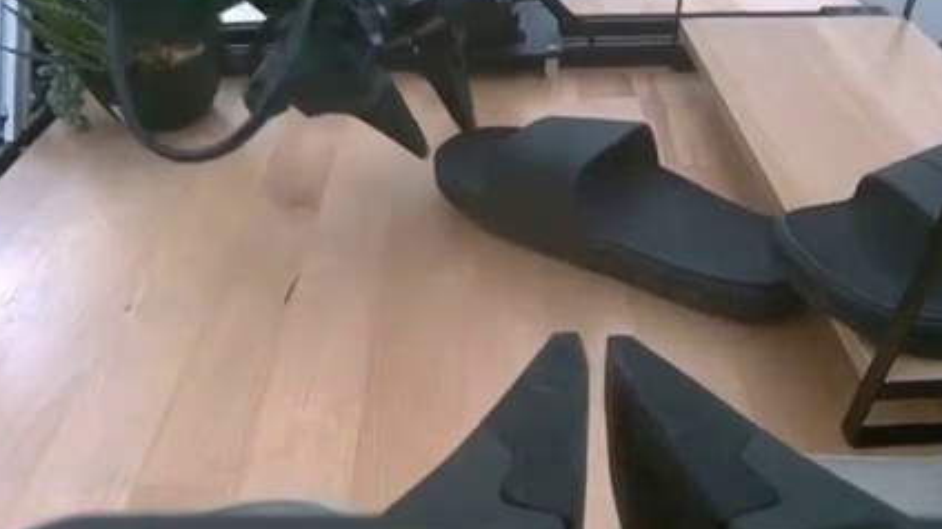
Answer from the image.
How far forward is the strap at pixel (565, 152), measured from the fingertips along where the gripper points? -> 31.1 centimetres more.
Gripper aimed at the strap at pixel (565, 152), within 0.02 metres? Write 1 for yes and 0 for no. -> 0
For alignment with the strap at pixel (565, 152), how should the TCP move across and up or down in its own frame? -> Go 0.9 centimetres to the right and 3.4 centimetres down.
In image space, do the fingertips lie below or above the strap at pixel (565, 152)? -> In the photo, the fingertips are below the strap at pixel (565, 152).
